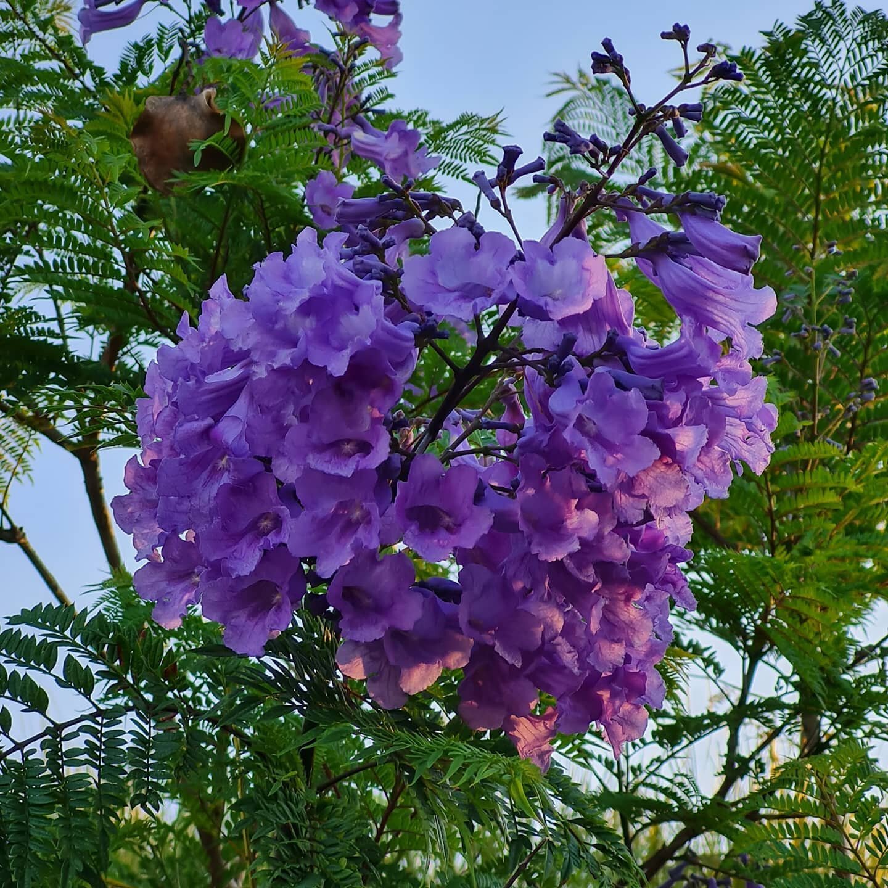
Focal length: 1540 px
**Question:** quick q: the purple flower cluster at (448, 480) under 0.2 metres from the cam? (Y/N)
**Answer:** N.

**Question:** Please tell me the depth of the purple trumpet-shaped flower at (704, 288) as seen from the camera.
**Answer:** 0.489 metres.

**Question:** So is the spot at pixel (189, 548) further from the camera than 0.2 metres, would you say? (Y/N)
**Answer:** Y.

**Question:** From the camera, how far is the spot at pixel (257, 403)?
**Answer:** 0.465 metres.

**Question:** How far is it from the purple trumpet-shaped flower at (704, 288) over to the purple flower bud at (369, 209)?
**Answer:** 0.117 metres.

